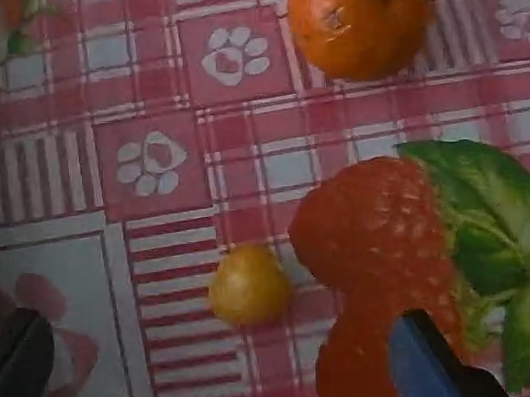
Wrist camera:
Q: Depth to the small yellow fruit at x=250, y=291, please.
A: 5.2 inches.
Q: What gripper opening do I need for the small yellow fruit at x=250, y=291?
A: 0.8 inches.
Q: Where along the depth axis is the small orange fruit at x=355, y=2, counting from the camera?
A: 5.0 inches.
